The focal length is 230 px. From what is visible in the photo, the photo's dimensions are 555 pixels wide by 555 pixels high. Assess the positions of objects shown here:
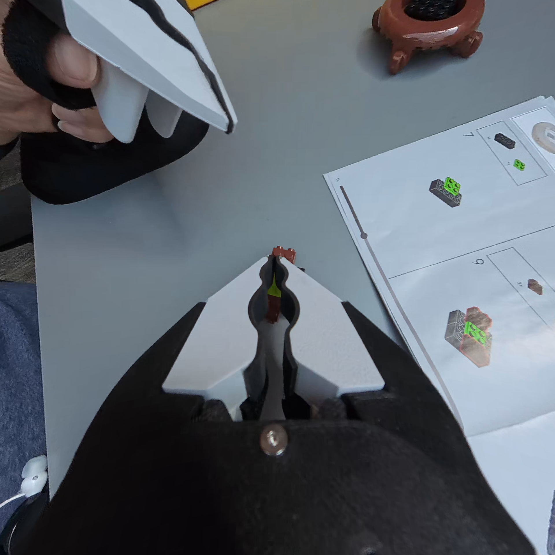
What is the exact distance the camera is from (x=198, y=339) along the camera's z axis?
7.9 cm

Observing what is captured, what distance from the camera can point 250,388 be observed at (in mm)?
73

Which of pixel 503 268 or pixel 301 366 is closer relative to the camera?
pixel 301 366

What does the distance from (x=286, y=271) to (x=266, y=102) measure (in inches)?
7.61

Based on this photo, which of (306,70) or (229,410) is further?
(306,70)

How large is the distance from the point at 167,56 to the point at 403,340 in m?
0.18

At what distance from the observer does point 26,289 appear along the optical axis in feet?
0.69

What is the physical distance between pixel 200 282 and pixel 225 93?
0.388 ft

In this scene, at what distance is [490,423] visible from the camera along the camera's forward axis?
12.3 cm

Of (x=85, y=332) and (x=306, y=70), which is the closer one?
(x=85, y=332)

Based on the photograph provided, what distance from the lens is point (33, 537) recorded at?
41 millimetres

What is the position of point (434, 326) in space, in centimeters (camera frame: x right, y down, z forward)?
(9.5, 3.0, 14.0)

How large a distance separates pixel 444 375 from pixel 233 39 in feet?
1.19

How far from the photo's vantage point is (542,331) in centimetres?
12.8

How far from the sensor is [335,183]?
0.607 feet

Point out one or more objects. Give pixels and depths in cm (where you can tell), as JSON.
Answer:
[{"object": "bench", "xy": [150, 240], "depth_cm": 19.5}, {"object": "brown pot stand", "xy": [426, 33], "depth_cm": 18.1}, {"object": "open instruction booklet", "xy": [450, 270], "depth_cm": 15.2}, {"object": "small brick assembly", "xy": [284, 253]}]

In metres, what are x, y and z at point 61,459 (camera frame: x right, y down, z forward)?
(-0.143, 0.120, 0.154)

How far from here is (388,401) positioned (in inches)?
2.40
